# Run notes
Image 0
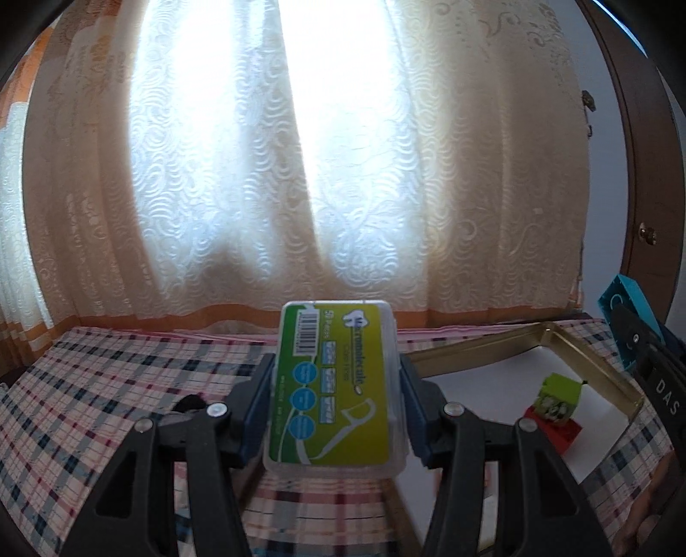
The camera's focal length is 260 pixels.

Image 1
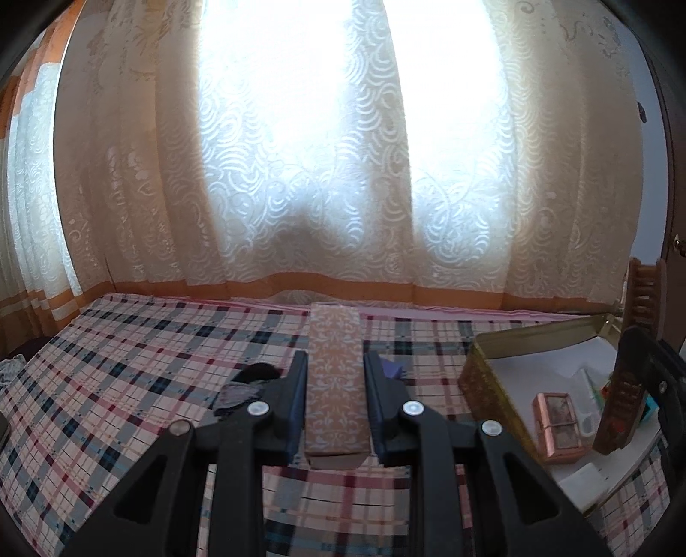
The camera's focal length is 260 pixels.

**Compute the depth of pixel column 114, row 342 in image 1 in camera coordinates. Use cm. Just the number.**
28.1

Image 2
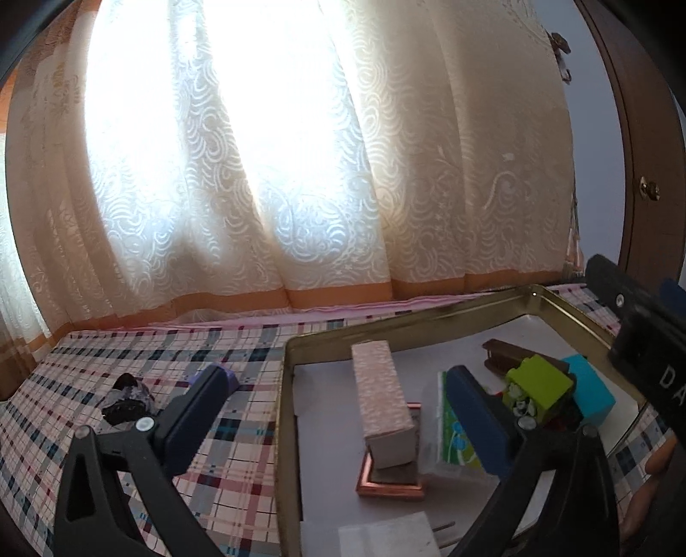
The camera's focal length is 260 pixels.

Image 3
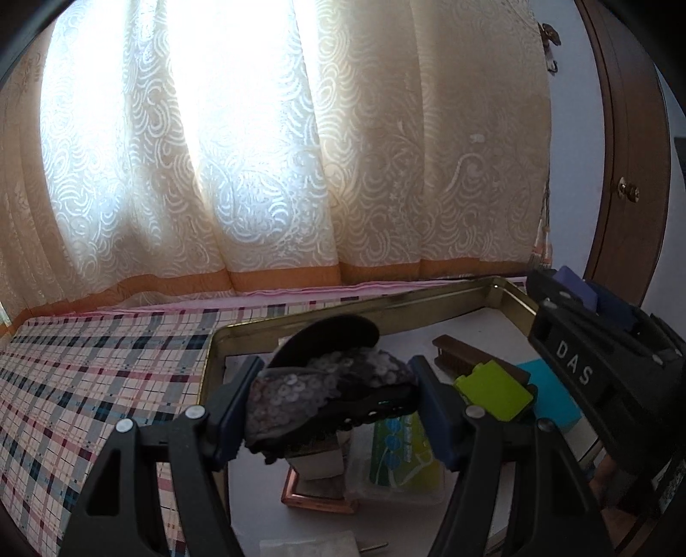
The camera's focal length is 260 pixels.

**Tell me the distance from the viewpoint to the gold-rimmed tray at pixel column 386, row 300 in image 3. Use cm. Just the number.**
22.9

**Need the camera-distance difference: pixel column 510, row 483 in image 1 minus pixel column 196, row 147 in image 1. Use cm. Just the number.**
-22.4

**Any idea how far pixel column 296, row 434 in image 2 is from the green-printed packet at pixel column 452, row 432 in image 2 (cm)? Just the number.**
11.5

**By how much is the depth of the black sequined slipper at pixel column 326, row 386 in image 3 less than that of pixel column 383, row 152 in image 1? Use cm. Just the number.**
16.8

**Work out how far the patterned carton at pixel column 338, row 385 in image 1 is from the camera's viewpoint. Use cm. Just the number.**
10.3

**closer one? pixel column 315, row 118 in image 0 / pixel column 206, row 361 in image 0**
pixel column 315, row 118 in image 0

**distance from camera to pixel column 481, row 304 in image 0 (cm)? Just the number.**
36.4

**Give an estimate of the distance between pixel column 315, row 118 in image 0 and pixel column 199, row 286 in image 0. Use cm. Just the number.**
30.3

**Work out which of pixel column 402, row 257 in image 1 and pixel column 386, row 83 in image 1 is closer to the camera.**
pixel column 386, row 83 in image 1

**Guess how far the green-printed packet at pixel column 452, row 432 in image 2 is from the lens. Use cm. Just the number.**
12.2

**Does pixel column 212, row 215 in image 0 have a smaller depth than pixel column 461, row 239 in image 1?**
no

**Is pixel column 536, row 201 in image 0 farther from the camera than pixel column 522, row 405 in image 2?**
yes

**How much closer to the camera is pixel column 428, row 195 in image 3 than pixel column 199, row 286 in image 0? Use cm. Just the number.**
10.1

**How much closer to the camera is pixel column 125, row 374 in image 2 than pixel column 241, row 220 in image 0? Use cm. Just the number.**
12.7

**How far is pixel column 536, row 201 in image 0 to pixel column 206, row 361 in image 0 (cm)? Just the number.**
52.4

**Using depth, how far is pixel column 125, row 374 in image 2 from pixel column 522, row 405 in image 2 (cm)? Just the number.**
35.3

